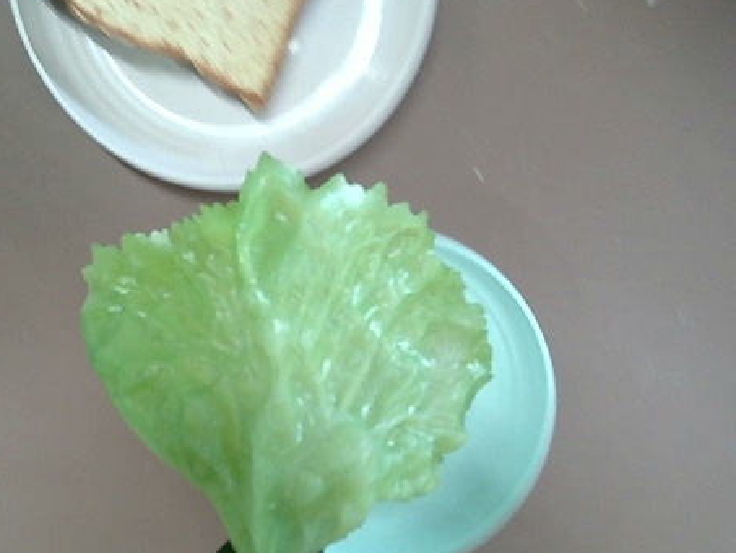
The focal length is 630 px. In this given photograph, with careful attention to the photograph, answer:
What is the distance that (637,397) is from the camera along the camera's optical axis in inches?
15.02

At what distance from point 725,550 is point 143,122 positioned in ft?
1.420

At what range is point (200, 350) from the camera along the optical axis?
12.6 centimetres

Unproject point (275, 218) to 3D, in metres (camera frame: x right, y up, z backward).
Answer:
(-0.020, 0.012, -0.135)

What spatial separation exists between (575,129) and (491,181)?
53 mm

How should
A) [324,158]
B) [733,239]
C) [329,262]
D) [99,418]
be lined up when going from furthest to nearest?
[733,239] → [99,418] → [324,158] → [329,262]

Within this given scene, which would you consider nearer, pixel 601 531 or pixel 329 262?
pixel 329 262

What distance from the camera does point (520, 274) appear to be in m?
0.362

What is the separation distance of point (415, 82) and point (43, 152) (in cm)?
19.8

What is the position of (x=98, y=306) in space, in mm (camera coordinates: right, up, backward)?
(-57, -6, -128)

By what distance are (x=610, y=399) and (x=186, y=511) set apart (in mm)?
261

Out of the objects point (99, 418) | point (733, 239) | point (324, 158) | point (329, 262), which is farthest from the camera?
point (733, 239)

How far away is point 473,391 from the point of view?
150mm

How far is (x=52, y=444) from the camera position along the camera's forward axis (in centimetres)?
34.2

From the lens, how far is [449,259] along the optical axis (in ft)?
1.102

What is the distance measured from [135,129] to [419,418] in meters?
0.233

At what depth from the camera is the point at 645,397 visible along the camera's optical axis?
382mm

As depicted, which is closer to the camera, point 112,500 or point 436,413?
point 436,413

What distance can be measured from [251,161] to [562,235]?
6.96 inches

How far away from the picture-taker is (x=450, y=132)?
1.136 ft

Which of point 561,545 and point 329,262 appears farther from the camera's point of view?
point 561,545

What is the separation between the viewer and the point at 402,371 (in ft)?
0.461

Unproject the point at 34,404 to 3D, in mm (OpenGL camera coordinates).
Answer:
(-188, -72, -337)
